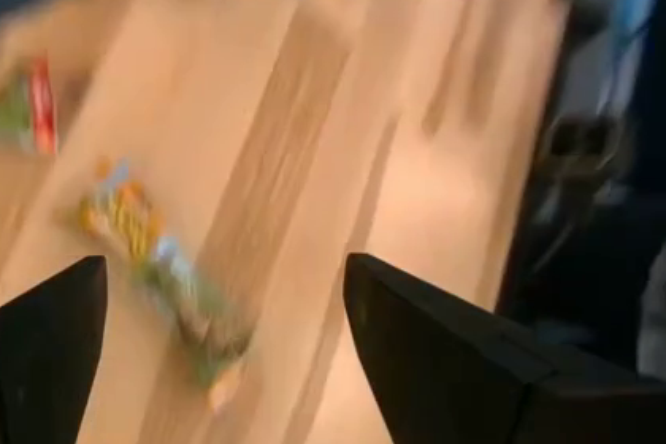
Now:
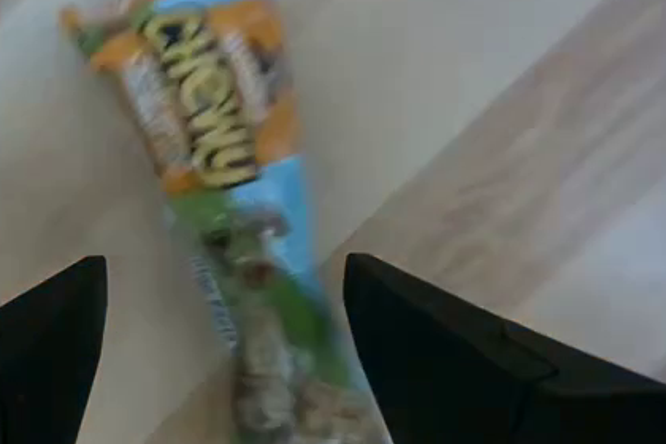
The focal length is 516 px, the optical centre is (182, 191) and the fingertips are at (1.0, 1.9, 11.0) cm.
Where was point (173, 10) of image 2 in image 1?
[101, 191]
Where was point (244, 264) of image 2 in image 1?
[165, 282]
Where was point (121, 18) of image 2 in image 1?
[82, 200]
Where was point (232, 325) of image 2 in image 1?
[169, 305]
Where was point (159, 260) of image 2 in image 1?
[127, 296]
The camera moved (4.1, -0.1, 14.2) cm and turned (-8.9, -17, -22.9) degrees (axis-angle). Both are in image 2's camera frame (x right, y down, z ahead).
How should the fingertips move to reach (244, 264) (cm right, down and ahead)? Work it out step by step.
Same point in image 1: (165, 282)
Lens distortion: small
Without the rotation = (165, 282) rotated by (8.9, 17, 22.9) degrees = (297, 221)
Disparity in x = 297 − 244 = 53 px
Pixels from centre = 297 − 182 = 115 px
Depth = (focal length × move right − pixels from centre × move ahead) / disparity = (516 × 4.1 − 115 × 14.2) / 53 = (2115.6 − 1633) / 53 = 482.6 / 53 = 9.1 cm
Right of the camera = (x − centre x) × depth / focal length = (244 − 182) × 9.1 / 516 = 1.1 cm
Down from the camera = (y − centre y) × depth / focal length = (264 − 191) × 9.1 / 516 = 1.3 cm
Offset = (right, down, depth) − fingertips = (1.1, 1.3, 9.1) − (1.0, 1.9, 11.0) = (0.1, -0.6, -1.9) cm
Between the fingers? maybe
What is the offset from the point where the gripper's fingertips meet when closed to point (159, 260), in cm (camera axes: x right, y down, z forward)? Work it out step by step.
Same point in image 1: (127, 296)
Lens distortion: small
Without the rotation = (127, 296) rotated by (8.9, 17, 22.9) degrees = (257, 217)
Disparity in x = 257 − 159 = 98 px
Pixels from centre = 257 − 182 = 75 px
Depth = (focal length × move right − pixels from centre × move ahead) / disparity = (516 × 4.1 − 75 × 14.2) / 98 = (2115.6 − 1065) / 98 = 1050.6 / 98 = 10.7 cm
Right of the camera = (x − centre x) × depth / focal length = (159 − 182) × 10.7 / 516 = -0.5 cm
Down from the camera = (y − centre y) × depth / focal length = (260 − 191) × 10.7 / 516 = 1.4 cm
Offset = (right, down, depth) − fingertips = (-0.5, 1.4, 10.7) − (1.0, 1.9, 11.0) = (-1.5, -0.5, -0.3) cm
Between the fingers? yes
